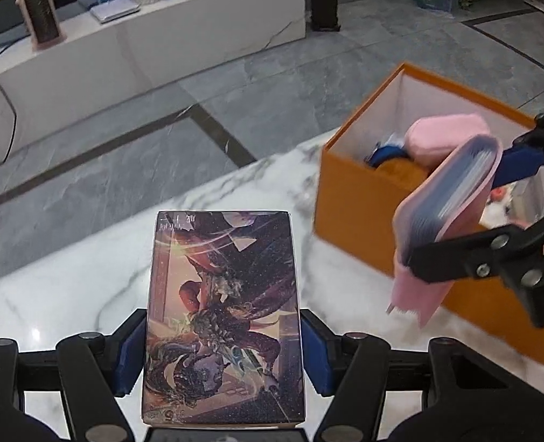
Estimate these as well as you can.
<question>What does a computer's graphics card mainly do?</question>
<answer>Renders images for display</answer>
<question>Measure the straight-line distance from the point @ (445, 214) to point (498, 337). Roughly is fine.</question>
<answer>about 10 inches</answer>
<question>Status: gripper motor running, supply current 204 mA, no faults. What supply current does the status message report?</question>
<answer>The reported supply current is 204 mA.</answer>
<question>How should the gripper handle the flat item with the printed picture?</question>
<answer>Hold it gently by its side edges so the printed face doesn't get scratched.</answer>
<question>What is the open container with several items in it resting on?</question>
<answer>The white marble-patterned surface</answer>
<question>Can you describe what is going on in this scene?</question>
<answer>A gripper is holding a flat rectangular item with a colorful fantasy-style picture on it above a white marble-patterned surface. On the right, another black gripper holds something pink beside an open orange-brown box with several items inside. A grey tiled floor is visible beyond the surface.</answer>
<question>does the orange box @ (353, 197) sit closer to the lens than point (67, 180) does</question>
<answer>yes</answer>
